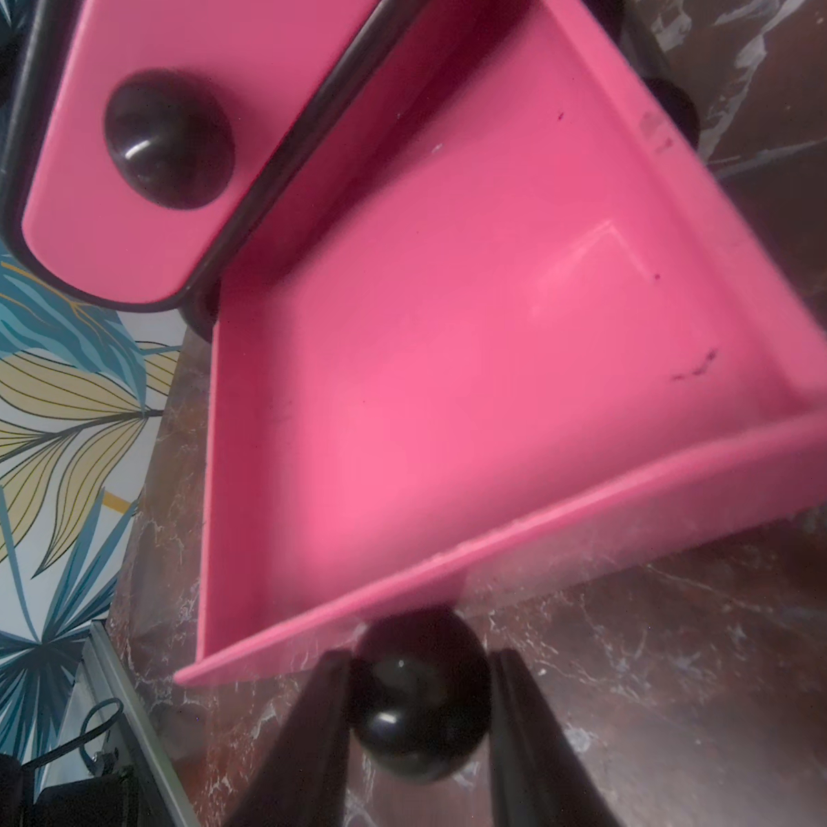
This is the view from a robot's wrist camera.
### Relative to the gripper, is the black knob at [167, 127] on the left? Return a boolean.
true

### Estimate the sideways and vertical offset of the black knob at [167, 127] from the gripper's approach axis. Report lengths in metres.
Left by 0.060 metres, up by 0.094 metres.

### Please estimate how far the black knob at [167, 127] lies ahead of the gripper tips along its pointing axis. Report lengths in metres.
Approximately 0.064 metres.

